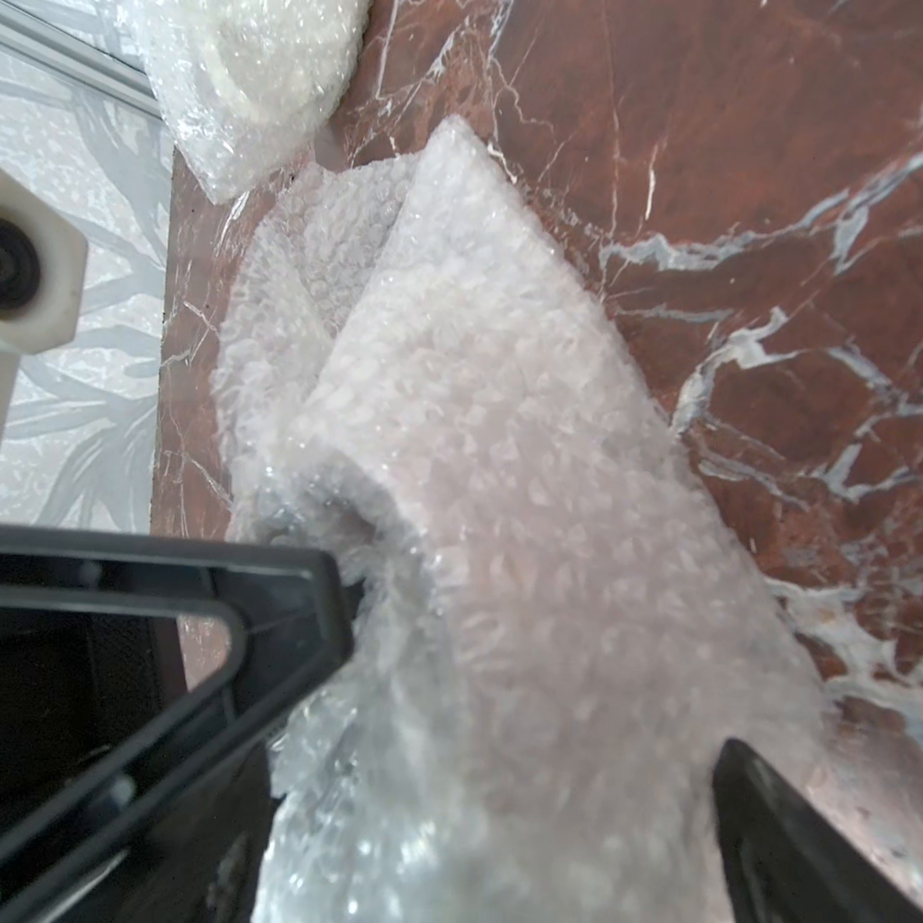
planar fingertip move to the bubble wrap near (249, 65):
12.0 cm left / 13.9 cm up
fingertip advance needed to reach the bubble wrap near (249, 65):
25.0 cm
